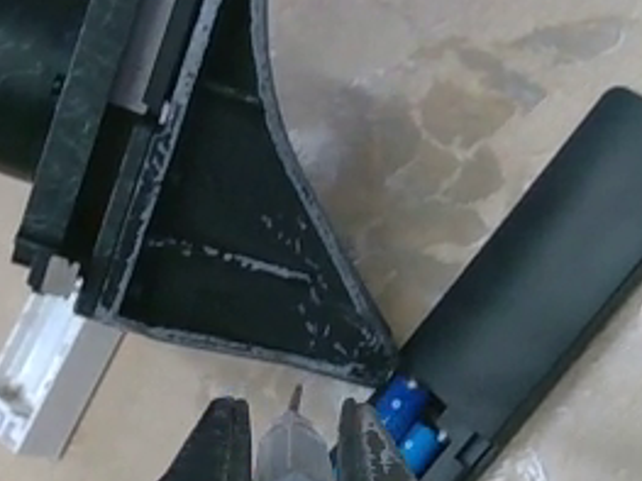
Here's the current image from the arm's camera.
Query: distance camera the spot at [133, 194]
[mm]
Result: 222
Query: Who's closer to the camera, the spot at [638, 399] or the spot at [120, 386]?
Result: spot at [638, 399]
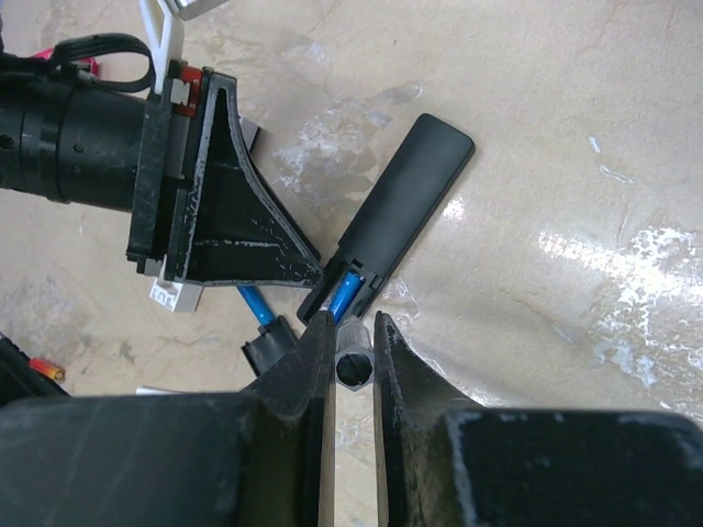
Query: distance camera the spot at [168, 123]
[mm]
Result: 179
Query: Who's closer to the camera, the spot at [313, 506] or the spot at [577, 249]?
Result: spot at [313, 506]
